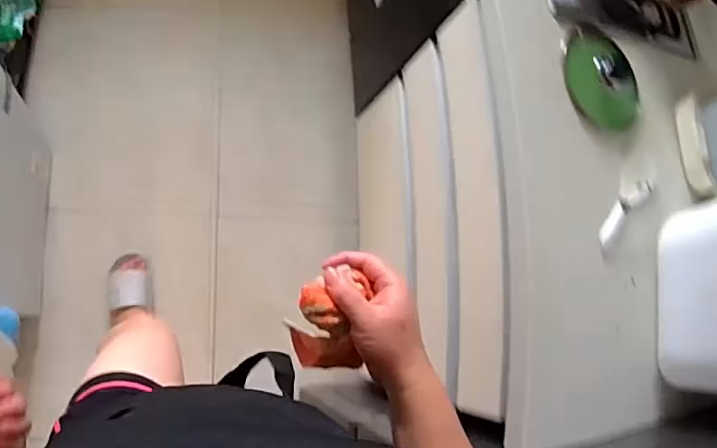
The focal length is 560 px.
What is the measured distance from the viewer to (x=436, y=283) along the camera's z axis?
968mm

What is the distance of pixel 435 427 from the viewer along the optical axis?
17.10 inches

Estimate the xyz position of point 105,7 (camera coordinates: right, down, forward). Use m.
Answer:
(-0.695, -0.625, 1.380)

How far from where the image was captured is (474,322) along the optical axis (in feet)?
2.737

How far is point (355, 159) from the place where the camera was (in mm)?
1412

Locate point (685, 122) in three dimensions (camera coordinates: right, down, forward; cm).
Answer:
(55.8, -15.2, 80.0)

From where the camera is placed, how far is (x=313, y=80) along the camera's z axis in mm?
1469

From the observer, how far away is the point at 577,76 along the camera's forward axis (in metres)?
0.763

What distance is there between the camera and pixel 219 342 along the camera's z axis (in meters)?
1.323

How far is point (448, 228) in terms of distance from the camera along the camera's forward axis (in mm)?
927

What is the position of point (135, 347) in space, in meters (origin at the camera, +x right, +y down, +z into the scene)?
(-0.295, 0.171, 0.696)

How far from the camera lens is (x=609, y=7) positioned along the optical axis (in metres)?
0.832
